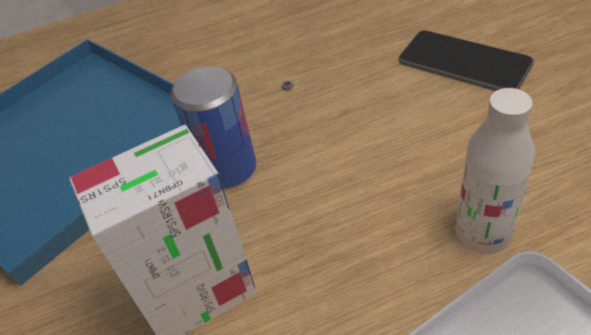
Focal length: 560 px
In this picture, how far from the camera is the bottle near (495, 174)? Use cm. Reply in plain English.
Answer:
The z-distance from the camera to the bottle near (495, 174) is 45 centimeters.
Say the depth of the phone near (466, 61). Use cm. Reply in plain English.
Answer:
From the viewpoint of this photo, the phone near (466, 61) is 71 centimeters away.
What depth does the camera see the point at (500, 72) at? Use cm. Reply in plain English.
Answer:
The depth at the point at (500, 72) is 68 centimeters.
Less than 50 centimeters between the lens and the tray near (65, 141)?
Answer:
no
